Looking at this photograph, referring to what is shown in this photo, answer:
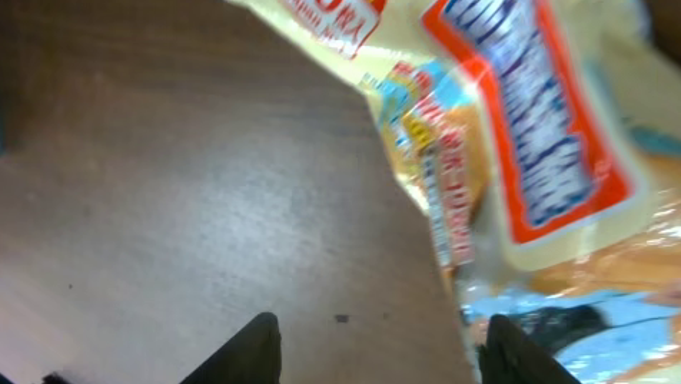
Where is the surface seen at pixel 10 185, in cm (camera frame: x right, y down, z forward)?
(-27.2, -0.6, 40.7)

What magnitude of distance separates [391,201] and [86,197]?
24.7 cm

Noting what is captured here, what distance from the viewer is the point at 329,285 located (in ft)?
0.81

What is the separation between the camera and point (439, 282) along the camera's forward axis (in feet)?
0.69

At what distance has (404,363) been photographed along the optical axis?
0.774 feet

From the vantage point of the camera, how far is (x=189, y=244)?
0.30 metres

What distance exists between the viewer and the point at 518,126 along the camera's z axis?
0.12 meters

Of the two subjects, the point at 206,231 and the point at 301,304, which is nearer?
the point at 301,304

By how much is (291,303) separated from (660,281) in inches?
7.65

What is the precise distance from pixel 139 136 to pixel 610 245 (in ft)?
0.88

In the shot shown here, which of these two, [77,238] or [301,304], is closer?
[301,304]

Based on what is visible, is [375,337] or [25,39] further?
[25,39]

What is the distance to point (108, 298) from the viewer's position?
1.242 ft

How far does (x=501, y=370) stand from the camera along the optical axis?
8.1 cm

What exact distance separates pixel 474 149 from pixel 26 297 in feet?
1.56

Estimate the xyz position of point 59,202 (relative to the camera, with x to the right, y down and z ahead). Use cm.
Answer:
(-21.3, 0.7, 37.3)

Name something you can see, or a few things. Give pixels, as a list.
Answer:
- snack bag (541, 155)

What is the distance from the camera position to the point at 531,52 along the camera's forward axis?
0.384ft
